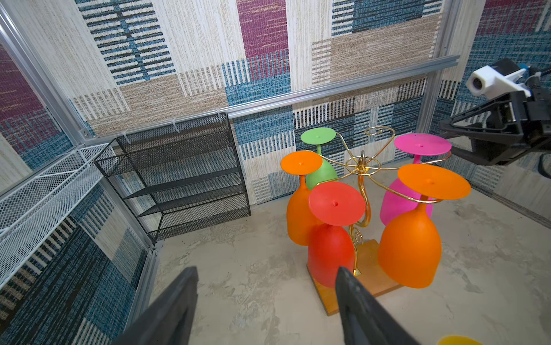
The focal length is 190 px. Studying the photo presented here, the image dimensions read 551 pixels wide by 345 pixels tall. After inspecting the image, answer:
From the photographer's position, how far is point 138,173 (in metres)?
0.616

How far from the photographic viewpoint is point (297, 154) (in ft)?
1.244

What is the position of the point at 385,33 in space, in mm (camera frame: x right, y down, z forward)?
(399, -409, 633)

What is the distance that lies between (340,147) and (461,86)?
43.5 centimetres

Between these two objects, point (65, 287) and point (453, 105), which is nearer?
point (65, 287)

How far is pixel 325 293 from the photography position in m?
0.467

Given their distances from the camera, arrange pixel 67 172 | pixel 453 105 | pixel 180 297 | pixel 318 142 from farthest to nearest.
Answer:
1. pixel 453 105
2. pixel 67 172
3. pixel 318 142
4. pixel 180 297

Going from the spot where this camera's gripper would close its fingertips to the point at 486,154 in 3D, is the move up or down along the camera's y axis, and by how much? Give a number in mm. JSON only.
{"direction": "up", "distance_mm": 69}

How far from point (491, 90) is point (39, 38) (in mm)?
917

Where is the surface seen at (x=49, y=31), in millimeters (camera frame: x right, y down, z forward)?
(-501, -294, 448)

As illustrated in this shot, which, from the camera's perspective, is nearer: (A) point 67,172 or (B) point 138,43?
(A) point 67,172

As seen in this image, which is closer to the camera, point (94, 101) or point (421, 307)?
point (421, 307)

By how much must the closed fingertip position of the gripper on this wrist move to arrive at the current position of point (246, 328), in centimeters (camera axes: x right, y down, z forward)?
(-4.2, 30.7, 36.2)

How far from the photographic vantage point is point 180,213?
2.364 ft

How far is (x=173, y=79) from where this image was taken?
550 mm

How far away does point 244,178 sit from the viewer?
76.3 centimetres

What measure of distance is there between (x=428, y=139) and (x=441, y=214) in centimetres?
45.3

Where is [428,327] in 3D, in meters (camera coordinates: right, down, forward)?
(0.342, 0.312, 0.402)

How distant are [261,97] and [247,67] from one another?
9.5 centimetres

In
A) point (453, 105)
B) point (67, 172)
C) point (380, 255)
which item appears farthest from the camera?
point (453, 105)

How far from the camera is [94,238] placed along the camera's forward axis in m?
0.531

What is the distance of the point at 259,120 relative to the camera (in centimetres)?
67.5

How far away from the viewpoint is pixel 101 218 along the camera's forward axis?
57.4 cm

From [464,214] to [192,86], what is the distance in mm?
915

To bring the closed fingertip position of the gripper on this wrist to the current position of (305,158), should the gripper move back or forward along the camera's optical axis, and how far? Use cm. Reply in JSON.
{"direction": "forward", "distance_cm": 27.0}

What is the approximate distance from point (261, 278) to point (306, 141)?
1.256 feet

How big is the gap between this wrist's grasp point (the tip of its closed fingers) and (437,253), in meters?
0.325
